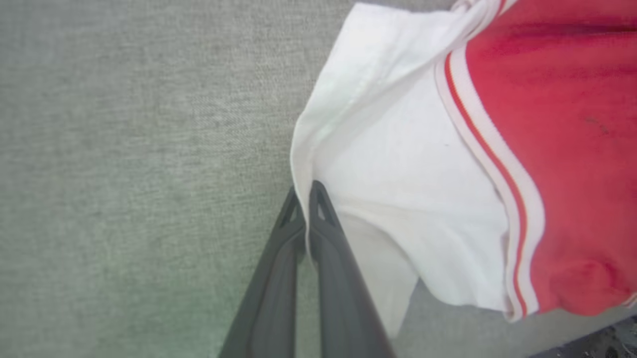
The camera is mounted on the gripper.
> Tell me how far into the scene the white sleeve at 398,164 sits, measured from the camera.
Estimated at 106 mm.
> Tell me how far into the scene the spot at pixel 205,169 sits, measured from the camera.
Estimated at 99 mm.
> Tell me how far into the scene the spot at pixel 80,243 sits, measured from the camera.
Estimated at 95 mm.
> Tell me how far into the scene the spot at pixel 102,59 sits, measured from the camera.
Estimated at 99 mm.
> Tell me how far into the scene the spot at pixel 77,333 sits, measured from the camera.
Estimated at 94 mm.
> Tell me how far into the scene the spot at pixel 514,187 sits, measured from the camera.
Estimated at 113 mm.
